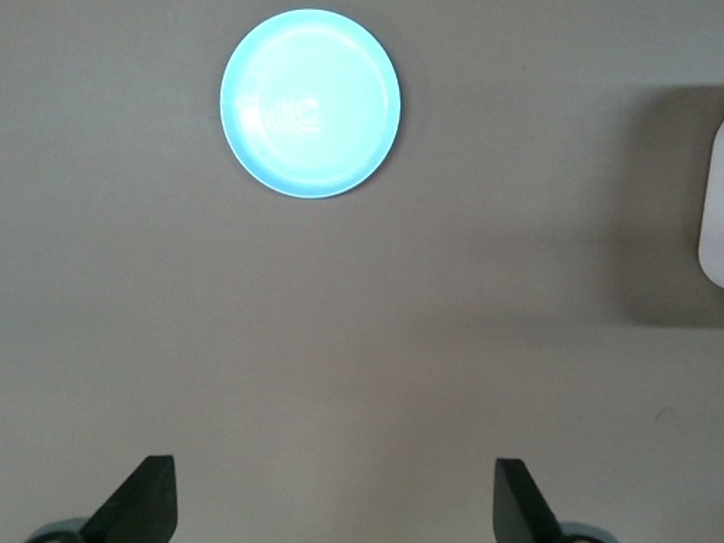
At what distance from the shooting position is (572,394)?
2.036 feet

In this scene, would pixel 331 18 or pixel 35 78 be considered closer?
pixel 331 18

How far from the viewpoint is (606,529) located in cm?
65.2

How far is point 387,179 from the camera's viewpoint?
58.5 cm

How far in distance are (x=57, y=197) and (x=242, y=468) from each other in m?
0.380

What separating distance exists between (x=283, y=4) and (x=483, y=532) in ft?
2.126

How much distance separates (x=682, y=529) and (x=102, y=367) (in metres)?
0.732

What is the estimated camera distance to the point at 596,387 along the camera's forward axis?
2.027 ft

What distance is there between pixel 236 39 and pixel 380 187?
21.3 cm

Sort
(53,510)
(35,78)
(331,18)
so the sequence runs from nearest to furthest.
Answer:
(331,18)
(35,78)
(53,510)

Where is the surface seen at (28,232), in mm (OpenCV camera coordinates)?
(-378, -44, 614)

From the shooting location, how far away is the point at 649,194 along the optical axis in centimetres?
57.4

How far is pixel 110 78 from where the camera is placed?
57.8 cm

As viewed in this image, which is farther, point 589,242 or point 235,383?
point 235,383

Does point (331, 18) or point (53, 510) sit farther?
point (53, 510)

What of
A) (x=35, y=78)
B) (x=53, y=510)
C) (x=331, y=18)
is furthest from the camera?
(x=53, y=510)

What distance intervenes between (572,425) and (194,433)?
0.452m

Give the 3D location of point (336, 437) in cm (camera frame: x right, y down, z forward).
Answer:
(-3.0, 19.9, 64.4)

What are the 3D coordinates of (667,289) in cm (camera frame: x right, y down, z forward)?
(33.9, 2.0, 59.2)

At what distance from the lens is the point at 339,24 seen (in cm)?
54.5

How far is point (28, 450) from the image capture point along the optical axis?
2.185 ft

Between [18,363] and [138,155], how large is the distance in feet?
0.966

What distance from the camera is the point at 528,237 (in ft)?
1.933
